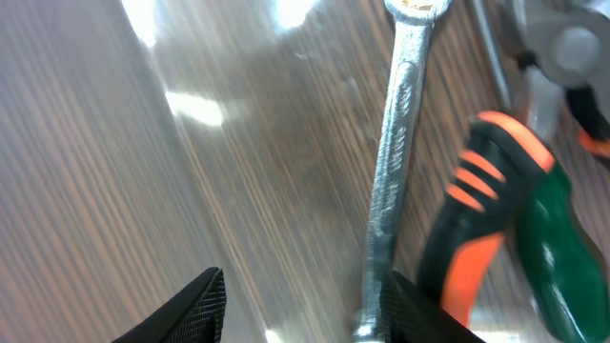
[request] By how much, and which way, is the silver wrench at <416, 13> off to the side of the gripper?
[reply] About 1.4 in to the right, I think.
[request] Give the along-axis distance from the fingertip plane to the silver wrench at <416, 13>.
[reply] Still 1.4 in.
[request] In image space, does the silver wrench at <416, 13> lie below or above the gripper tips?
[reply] In the photo, the silver wrench at <416, 13> is above the gripper tips.
